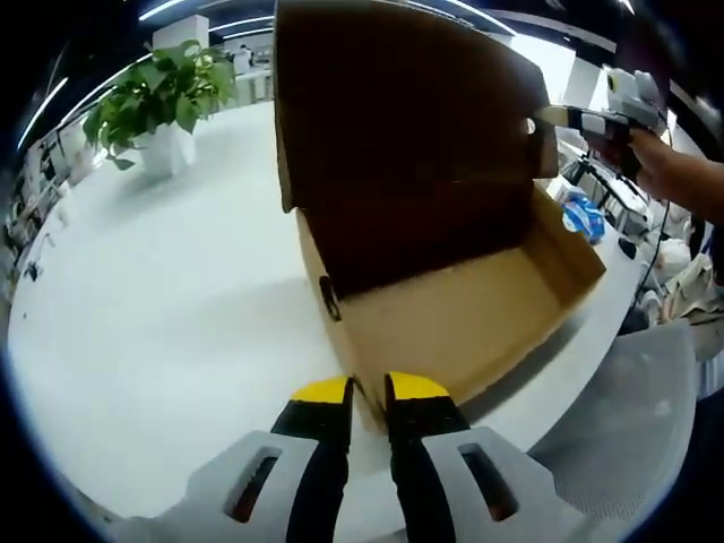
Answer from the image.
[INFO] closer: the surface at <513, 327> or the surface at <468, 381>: The surface at <468, 381>.
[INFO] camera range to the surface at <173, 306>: 19.7 cm.
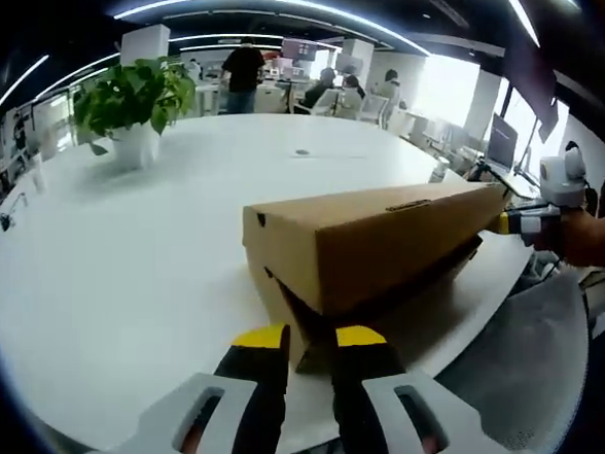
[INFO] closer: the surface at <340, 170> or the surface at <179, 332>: The surface at <179, 332>.
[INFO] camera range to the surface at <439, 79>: 347.3 cm.
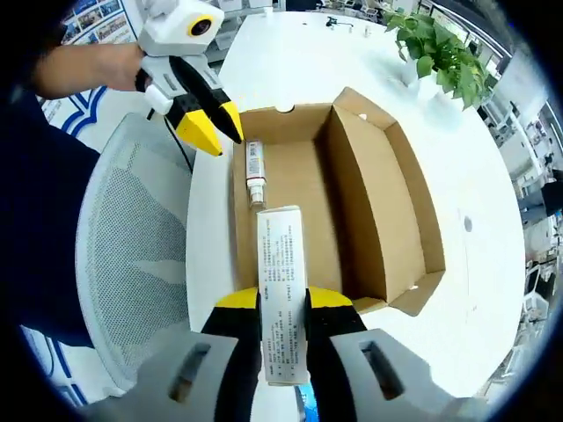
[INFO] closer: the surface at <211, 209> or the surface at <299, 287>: The surface at <299, 287>.
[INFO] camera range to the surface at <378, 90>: 40.2 cm.
